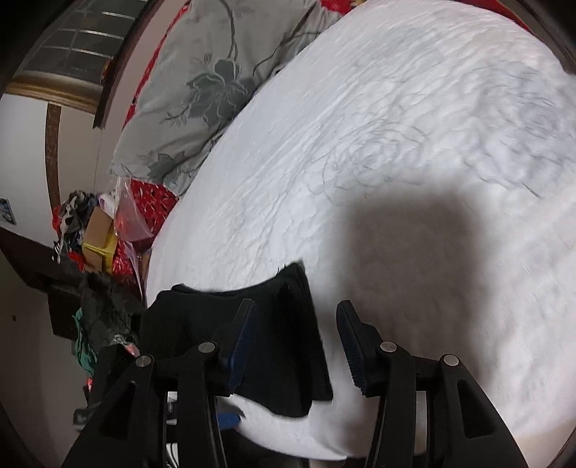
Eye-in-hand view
Can you see whether point (441, 296) or the floral pillow at (202, 82) is farther from the camera? Answer: the floral pillow at (202, 82)
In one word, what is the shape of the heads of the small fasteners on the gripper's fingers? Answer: Round
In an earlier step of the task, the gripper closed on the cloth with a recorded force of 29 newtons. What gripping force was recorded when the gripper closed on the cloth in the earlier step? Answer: The recorded gripping force was 29 newtons.
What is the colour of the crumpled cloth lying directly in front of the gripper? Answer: The crumpled cloth is black.
How far is the white quilted bedspread at (395, 162) from me, looking through this camera? Answer: 128 mm
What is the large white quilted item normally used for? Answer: Lying or sleeping on
